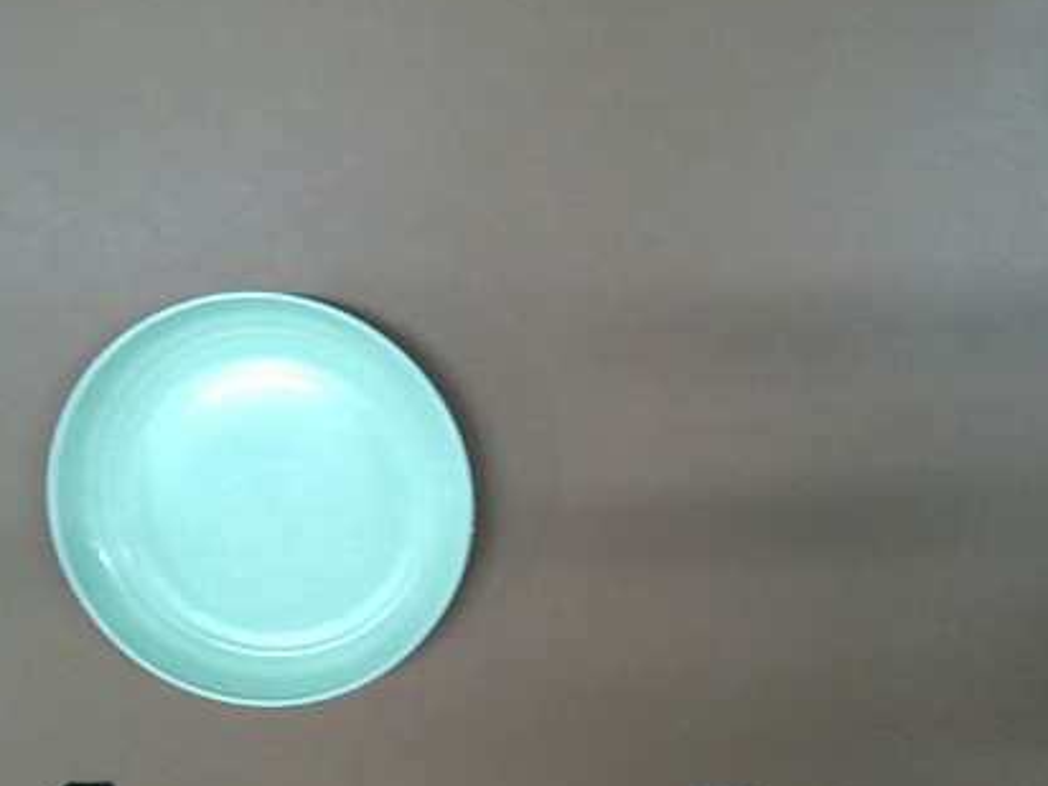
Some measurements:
Edge to edge, the plate at column 263, row 499 spans 20.1 centimeters.
